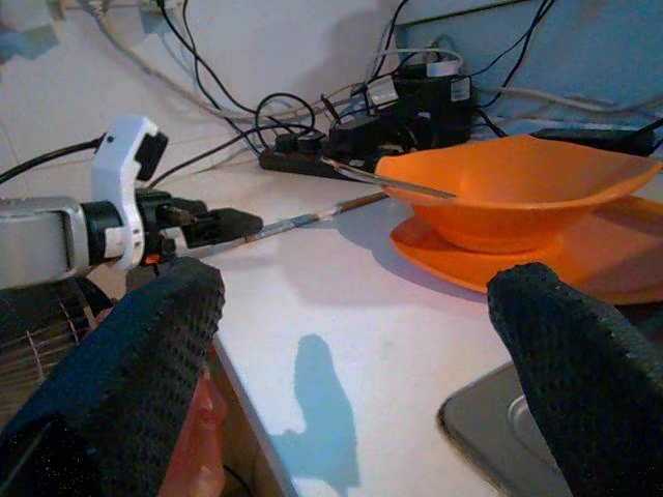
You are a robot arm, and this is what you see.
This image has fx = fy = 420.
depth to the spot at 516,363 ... 9.2 cm
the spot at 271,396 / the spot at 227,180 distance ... 49.1 cm
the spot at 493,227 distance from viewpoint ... 27.8 cm
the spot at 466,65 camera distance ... 68.6 cm
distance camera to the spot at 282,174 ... 64.9 cm
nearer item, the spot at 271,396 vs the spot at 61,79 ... the spot at 271,396
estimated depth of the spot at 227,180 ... 65.7 cm
